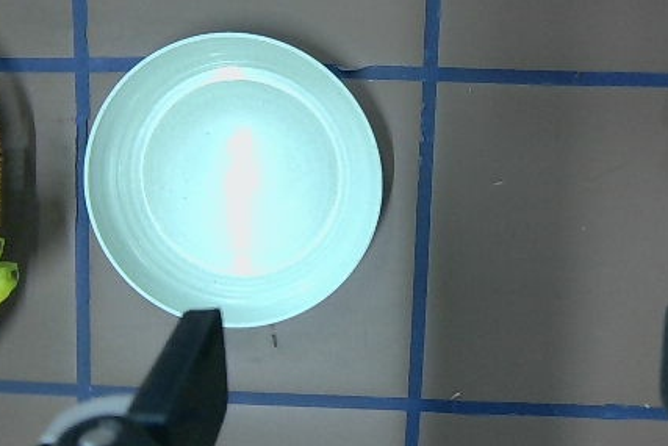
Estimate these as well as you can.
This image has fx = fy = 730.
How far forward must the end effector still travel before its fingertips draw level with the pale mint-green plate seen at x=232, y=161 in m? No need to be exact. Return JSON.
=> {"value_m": 0.34}
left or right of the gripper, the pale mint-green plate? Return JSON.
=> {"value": "left"}
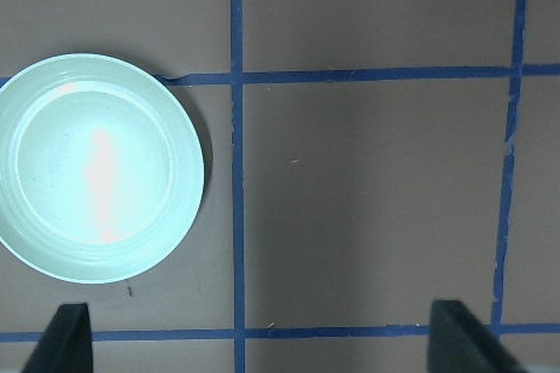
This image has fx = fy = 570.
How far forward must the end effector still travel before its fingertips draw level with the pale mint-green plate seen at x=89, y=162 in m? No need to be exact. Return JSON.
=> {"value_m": 0.34}
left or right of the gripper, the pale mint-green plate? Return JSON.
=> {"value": "left"}
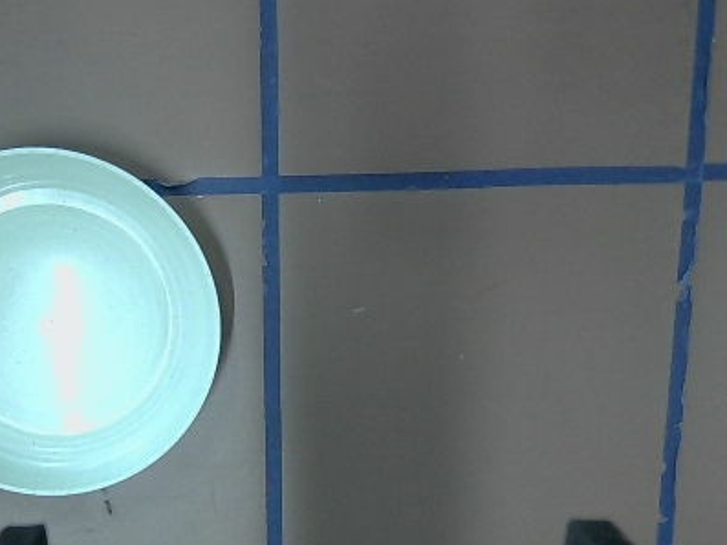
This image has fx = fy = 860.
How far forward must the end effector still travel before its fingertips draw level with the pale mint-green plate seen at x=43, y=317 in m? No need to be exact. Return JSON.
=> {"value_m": 0.34}
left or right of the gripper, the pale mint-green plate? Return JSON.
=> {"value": "left"}
